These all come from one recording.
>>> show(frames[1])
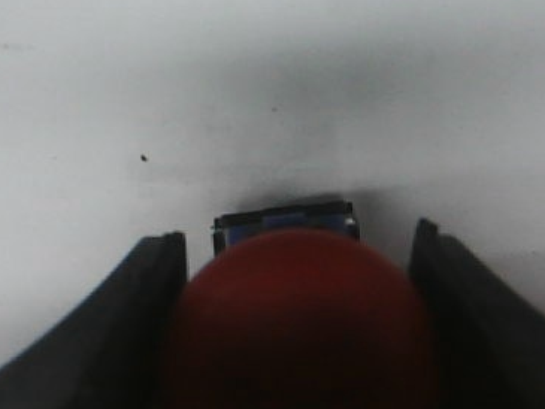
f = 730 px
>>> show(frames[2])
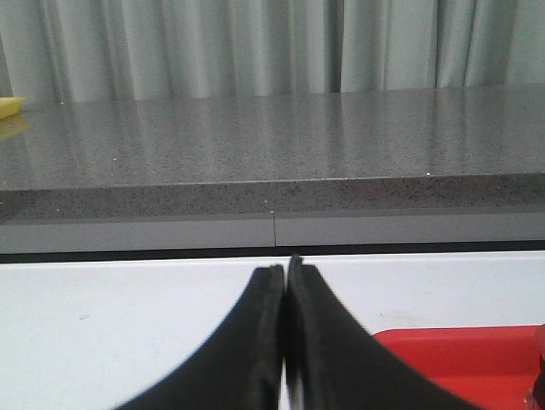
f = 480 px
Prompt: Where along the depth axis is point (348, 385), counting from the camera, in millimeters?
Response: ~68 mm

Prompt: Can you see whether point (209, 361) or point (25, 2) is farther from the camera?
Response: point (25, 2)

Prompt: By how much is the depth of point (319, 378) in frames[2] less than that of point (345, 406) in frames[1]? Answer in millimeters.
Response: 25 mm

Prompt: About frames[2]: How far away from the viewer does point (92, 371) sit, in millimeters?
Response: ~420 mm

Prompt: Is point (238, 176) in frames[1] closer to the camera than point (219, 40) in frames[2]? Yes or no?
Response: yes

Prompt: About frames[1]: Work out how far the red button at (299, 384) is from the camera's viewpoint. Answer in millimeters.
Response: ~97 mm

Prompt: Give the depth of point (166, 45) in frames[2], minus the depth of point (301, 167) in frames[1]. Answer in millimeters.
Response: 942 mm

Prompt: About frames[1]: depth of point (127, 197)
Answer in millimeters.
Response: ~178 mm

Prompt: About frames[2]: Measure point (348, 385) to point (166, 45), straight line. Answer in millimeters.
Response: ~1154 mm

